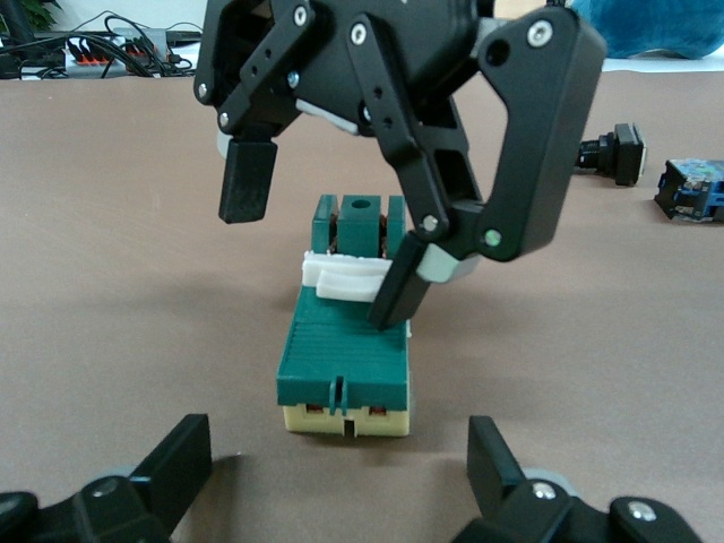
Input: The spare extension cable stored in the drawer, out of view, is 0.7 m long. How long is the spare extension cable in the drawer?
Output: The spare extension cable in the drawer is 0.7 m long.
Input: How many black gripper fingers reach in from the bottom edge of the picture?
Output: Two
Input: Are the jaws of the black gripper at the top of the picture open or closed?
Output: Open
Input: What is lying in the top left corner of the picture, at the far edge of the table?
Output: Tangled black cables
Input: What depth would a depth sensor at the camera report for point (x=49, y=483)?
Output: 5.6 inches.
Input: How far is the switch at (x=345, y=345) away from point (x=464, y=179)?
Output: 2.7 inches.
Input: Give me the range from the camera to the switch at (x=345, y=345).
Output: 5.9 inches.
